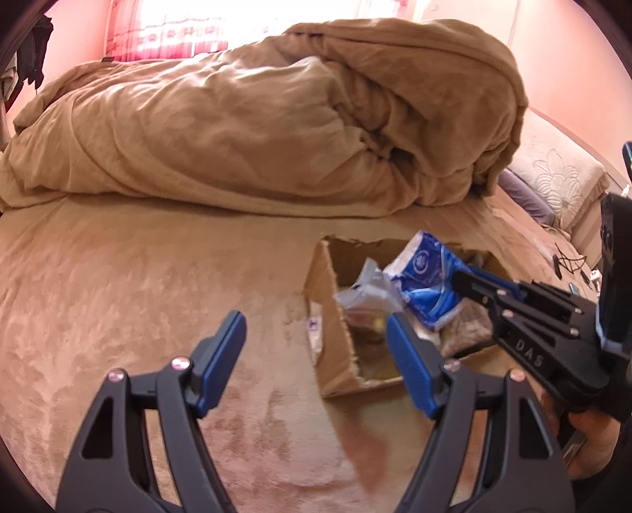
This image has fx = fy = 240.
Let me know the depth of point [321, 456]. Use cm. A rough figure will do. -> ~13 centimeters
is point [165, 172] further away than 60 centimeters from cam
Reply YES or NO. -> NO
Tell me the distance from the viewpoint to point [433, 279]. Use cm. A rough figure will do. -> ~18 centimeters
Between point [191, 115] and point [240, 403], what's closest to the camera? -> point [240, 403]
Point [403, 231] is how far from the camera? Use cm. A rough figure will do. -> ~37 centimeters
